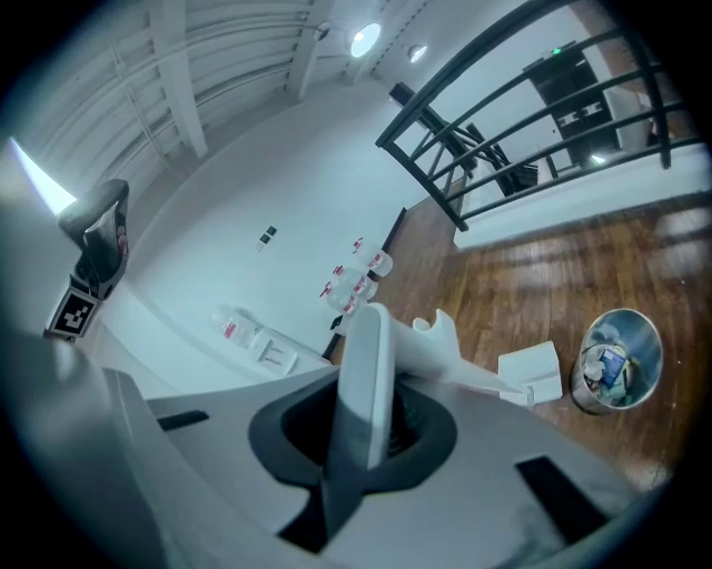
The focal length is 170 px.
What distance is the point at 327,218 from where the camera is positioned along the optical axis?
6.623 feet

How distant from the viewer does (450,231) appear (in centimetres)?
138.5

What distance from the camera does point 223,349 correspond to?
1.391 metres

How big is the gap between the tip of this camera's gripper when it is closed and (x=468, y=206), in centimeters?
155.6

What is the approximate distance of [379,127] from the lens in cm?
252.2

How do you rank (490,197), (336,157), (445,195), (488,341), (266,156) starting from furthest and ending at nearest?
(336,157) > (266,156) > (490,197) > (445,195) > (488,341)

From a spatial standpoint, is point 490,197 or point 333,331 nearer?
point 490,197

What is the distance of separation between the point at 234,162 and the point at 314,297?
1940 millimetres

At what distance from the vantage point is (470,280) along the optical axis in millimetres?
950

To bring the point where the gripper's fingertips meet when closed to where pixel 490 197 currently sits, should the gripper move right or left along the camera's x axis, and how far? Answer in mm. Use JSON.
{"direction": "right", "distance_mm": 1184}

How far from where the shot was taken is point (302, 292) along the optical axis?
1.831 meters

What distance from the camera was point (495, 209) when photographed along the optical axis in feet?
2.984

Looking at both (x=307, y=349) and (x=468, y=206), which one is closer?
(x=468, y=206)

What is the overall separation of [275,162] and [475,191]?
2.265m

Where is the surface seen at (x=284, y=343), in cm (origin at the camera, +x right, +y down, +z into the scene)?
(-66.9, 57.9, 144.1)

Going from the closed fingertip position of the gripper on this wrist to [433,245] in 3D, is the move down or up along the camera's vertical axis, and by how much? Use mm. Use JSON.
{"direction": "up", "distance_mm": 405}

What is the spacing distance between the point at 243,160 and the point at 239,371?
238.5cm

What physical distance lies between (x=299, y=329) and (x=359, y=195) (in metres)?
1.955

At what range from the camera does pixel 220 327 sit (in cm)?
123.6

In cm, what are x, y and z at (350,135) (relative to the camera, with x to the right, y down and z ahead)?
(-8.4, -241.9, 223.5)

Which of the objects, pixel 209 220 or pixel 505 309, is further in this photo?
pixel 209 220

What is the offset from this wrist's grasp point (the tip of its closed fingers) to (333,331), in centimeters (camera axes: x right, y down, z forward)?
(-26.6, 54.1, 183.3)

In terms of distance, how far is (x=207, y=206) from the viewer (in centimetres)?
139.7

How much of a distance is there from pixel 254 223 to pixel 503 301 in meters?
2.240

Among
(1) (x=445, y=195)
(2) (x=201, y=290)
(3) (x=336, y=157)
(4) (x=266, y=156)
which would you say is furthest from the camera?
(3) (x=336, y=157)

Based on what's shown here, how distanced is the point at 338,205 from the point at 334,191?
7.96 inches

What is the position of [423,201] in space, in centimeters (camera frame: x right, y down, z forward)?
(100.1, -119.8, 226.4)
